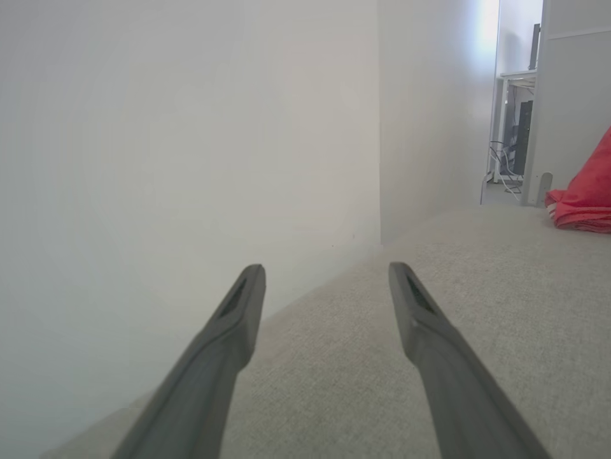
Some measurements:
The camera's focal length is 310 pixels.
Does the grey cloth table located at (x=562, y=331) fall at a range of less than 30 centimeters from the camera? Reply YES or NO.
YES.

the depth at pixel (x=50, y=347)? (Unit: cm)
28.2 centimeters.

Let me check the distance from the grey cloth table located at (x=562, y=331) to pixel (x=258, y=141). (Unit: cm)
35.9 centimeters.

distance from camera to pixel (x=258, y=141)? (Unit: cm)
39.9 centimeters.

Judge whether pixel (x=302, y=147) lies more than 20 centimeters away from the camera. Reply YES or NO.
YES.

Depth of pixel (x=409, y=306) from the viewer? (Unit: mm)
82 millimeters.

